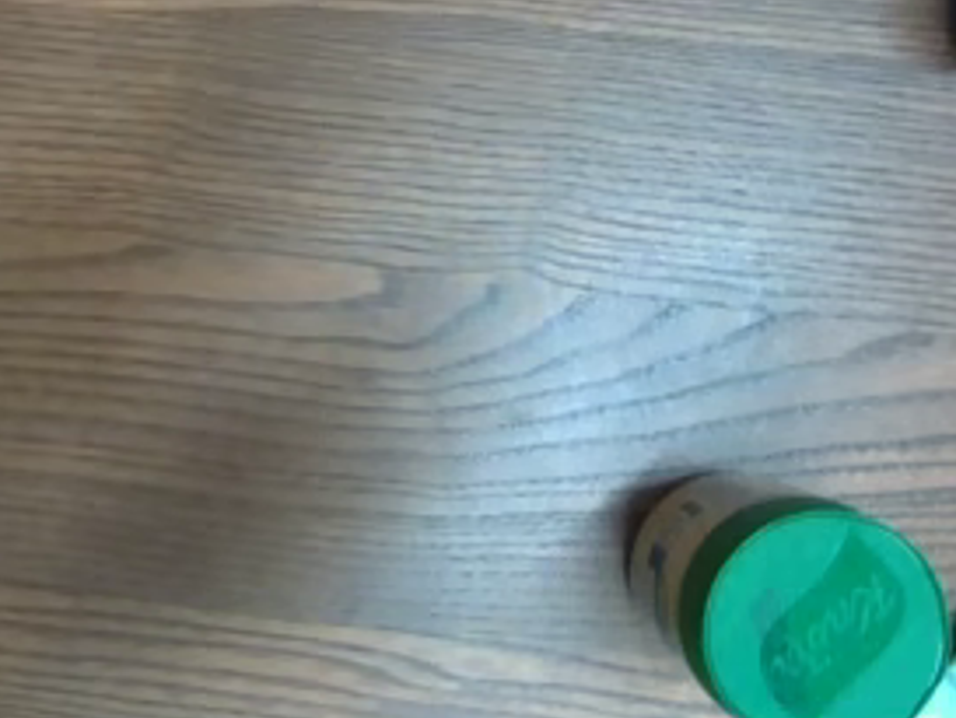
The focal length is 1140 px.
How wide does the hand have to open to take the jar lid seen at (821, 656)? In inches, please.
2.5 inches
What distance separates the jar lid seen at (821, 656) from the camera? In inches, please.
11.7 inches
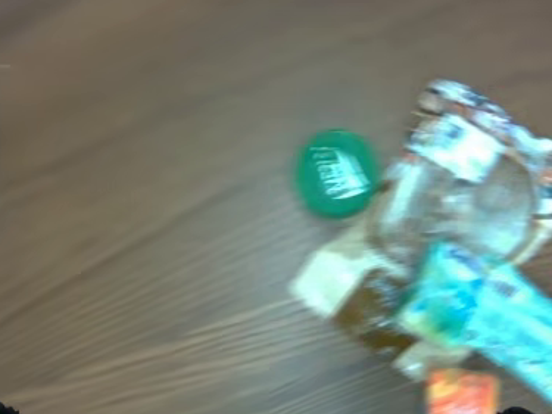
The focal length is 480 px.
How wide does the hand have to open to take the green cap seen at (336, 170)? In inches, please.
2.3 inches
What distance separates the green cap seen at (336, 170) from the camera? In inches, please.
13.9 inches
